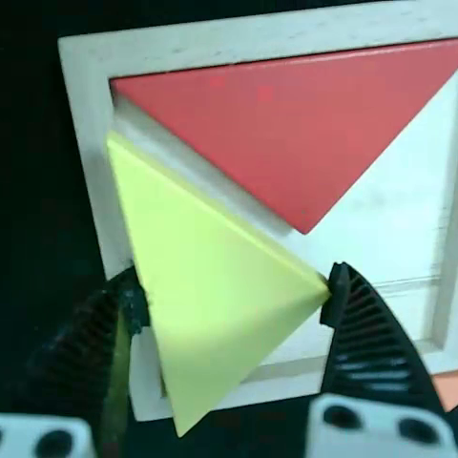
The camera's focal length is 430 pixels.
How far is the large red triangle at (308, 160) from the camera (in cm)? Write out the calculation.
True span ≈ 4.9 cm
Edges: (296, 57), (316, 223)
Span in pixels = sqrt((316 - 296)^2 + (223 - 57)^2) = 167 px
Depth = focal length * true span / span in pixels = 430 * 4.9 / 167 = 12.6 cm
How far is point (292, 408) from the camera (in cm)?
16.8
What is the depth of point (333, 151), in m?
0.129
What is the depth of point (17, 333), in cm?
14.0
